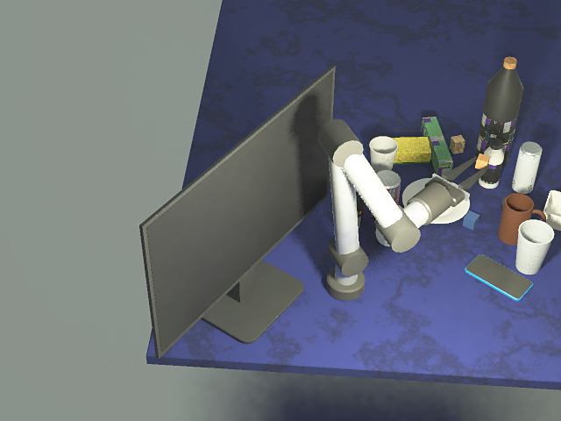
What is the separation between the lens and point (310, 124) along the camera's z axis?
7.068ft

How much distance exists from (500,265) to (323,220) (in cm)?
43.6

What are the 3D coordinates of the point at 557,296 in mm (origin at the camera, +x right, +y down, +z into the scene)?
(629, 194, 2297)

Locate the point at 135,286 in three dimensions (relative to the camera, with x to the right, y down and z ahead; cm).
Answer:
(-51.3, 26.8, 357.4)

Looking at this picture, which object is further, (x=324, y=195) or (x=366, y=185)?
(x=324, y=195)

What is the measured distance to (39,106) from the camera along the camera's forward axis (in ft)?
14.16

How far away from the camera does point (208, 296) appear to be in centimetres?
209.8

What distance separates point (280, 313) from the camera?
224.3 cm

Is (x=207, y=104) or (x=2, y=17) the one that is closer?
(x=207, y=104)

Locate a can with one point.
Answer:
[526, 167]

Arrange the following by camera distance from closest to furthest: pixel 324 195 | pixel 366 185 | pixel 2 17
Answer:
1. pixel 366 185
2. pixel 324 195
3. pixel 2 17

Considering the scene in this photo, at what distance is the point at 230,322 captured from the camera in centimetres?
222.2

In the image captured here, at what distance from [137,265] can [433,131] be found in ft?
4.65

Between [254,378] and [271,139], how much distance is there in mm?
1431

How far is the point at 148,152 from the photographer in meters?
4.10

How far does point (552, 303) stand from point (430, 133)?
590 millimetres

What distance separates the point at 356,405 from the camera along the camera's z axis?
321.2 cm

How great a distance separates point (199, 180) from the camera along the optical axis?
1.87 meters

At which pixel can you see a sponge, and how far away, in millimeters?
(413, 151), 2599 millimeters
